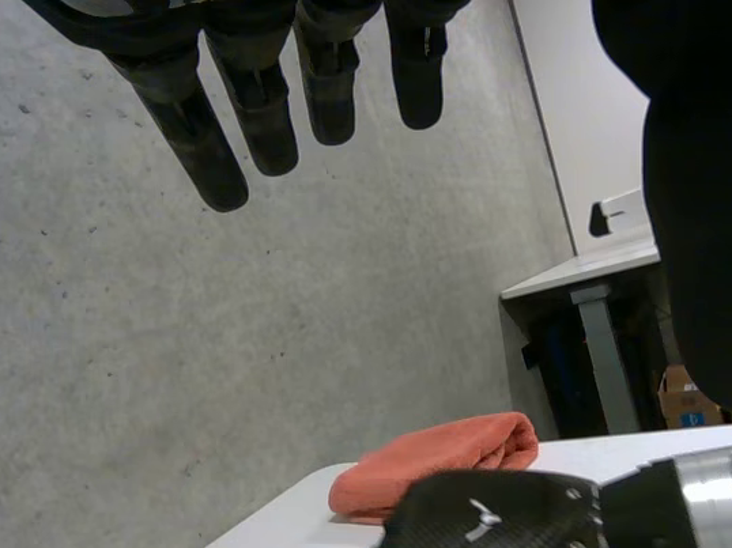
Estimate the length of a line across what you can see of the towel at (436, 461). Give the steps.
True size ≈ 26.7 cm
Edges: (329, 502), (532, 426)
Size in the image = √((532 - 329)² + (502 - 426)²) = 217 px
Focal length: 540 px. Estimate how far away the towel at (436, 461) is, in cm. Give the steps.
Distance = focal length · true size / size in the image = 540 · 26.7 / 217 = 66.4 cm
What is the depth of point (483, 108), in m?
1.99
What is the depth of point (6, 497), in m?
0.55
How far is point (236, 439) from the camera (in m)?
0.80
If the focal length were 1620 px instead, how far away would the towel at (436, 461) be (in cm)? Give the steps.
Distance = focal length · true size / size in the image = 1620 · 26.7 / 217 = 199.3 cm
